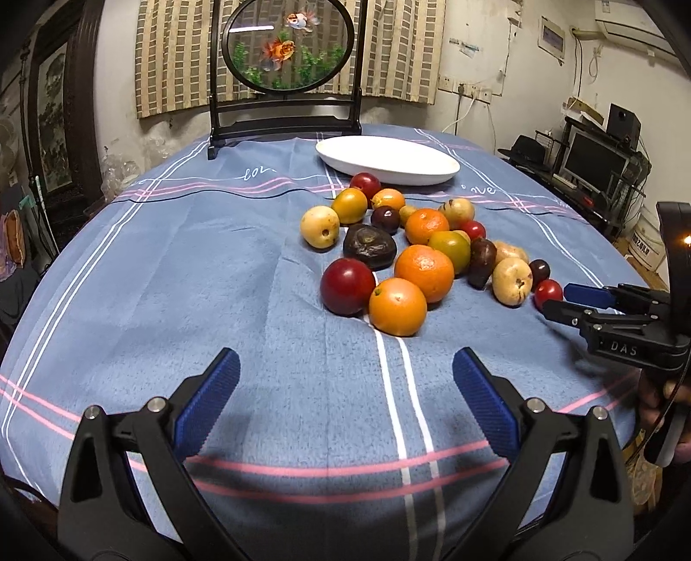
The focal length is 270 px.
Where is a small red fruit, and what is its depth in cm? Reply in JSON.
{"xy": [346, 287], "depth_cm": 17.2}
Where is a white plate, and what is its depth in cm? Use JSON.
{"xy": [394, 160], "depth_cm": 48.1}
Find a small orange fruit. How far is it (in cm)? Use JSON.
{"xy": [423, 222], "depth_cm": 24.6}
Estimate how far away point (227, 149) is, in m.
0.51
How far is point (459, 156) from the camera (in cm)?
54.8
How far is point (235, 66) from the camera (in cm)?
42.3
